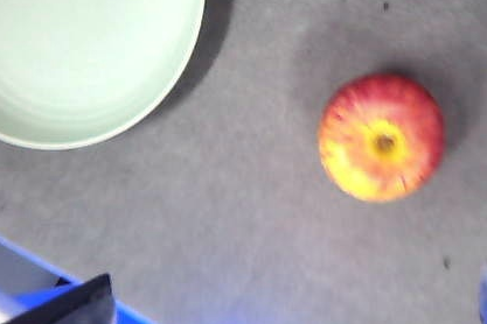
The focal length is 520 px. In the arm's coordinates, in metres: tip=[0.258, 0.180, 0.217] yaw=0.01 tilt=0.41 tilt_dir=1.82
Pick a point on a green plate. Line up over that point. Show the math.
Green plate: pixel (65, 21)
Where the gripper would land: (331, 237)
Offset right in the image ≈ -0.177 m
Offset up in the image ≈ 0.139 m
Image right, in the arm's axes = (cos(yaw), sin(yaw)) = (cos(0.01), sin(0.01)) = (1.000, 0.010)
Image up, in the arm's axes = (-sin(yaw), cos(yaw)) = (-0.010, 1.000)
Move = offset right * image right + offset up * image up = -0.177 * (1.000, 0.010) + 0.139 * (-0.010, 1.000) = (-0.178, 0.137) m
Target = tip + move = (0.258, 0.180) + (-0.178, 0.137) = (0.080, 0.317) m
Length of the move = sqrt((-0.178)^2 + 0.137^2) = 0.225 m
Lined up before the move (within 0.02 m)? 0.225 >= 0.02, so no
